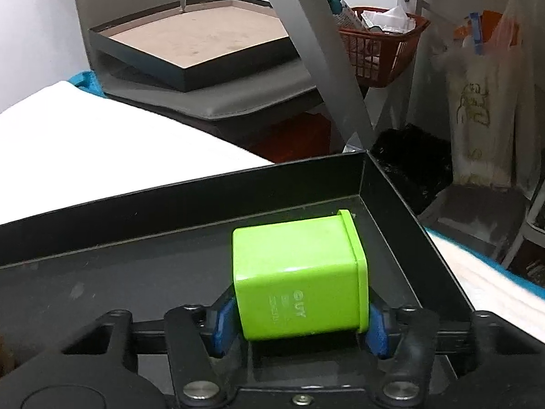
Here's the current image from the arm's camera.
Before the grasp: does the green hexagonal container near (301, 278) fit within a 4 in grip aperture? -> yep
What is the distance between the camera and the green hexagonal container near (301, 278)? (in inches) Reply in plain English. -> It's about 4.2 in away.
